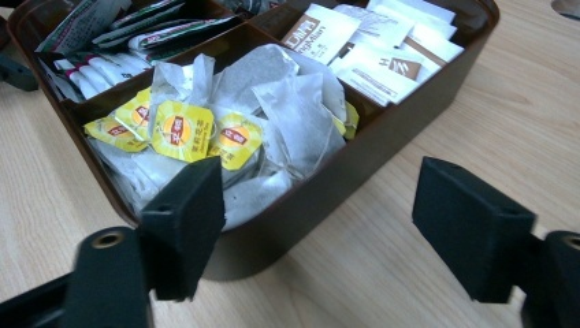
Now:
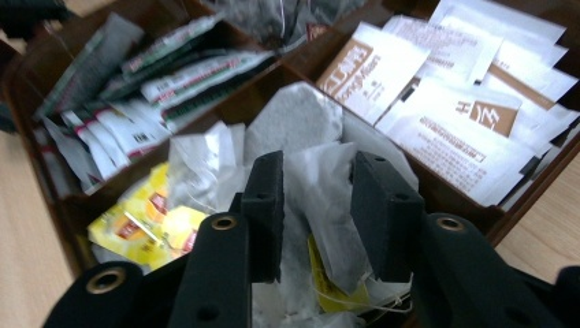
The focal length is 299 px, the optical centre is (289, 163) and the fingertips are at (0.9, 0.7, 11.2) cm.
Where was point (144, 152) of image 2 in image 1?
[131, 77]
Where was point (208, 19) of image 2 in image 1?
out of view
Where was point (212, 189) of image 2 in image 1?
[187, 99]
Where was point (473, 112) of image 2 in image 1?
[391, 65]
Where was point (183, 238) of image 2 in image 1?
[170, 123]
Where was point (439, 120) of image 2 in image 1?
[366, 70]
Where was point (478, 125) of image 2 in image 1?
[393, 73]
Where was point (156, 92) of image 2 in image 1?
[143, 37]
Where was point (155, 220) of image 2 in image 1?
[139, 124]
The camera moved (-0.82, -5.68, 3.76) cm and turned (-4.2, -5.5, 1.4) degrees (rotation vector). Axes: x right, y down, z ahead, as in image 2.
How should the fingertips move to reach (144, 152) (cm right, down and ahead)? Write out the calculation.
Match in image 1: (131, 77)
Lens distortion: small
With the camera's turn undone = (131, 77) rotated by (4.2, 5.5, -1.4) degrees = (161, 61)
Disparity in y = 61 - 152 = -91 px
Pixels from centre = 61 - 163 = -102 px
Depth = (focal length * move down - pixels from centre * move ahead) / disparity = (299 * (-5.68) - (-102) * 3.76) / (-91) = (-1698.32 - (-383.52)) / (-91) = -1314.8 / (-91) = 14.4 cm
Right of the camera = (x - centre x) * depth / focal length = (144 - 289) * 14.4 / 299 = -7.0 cm
Down from the camera = (y - centre y) * depth / focal length = (152 - 163) * 14.4 / 299 = -0.5 cm
From the fingertips = (right, down, depth) - fingertips = (-7.0, -0.5, 14.4) - (0.9, 0.7, 11.2) = (-7.9, -1.2, 3.2) cm
If I closed now, would that point be between the fingertips? no
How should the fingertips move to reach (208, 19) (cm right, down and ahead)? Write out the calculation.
Match in image 1: out of view, so can't triangulate
Depth: about 19.1 cm
Right of the camera = (x - centre x) * depth / focal length = (208 - 289) * 19.1 / 299 = -5.2 cm
Down from the camera = (y - centre y) * depth / focal length = (19 - 163) * 19.1 / 299 = -9.2 cm
From the fingertips = (right, down, depth) - fingertips = (-5.2, -9.2, 19.1) - (0.9, 0.7, 11.2) = (-6.1, -9.9, 7.9) cm
If I closed now, would that point be between the fingertips? no
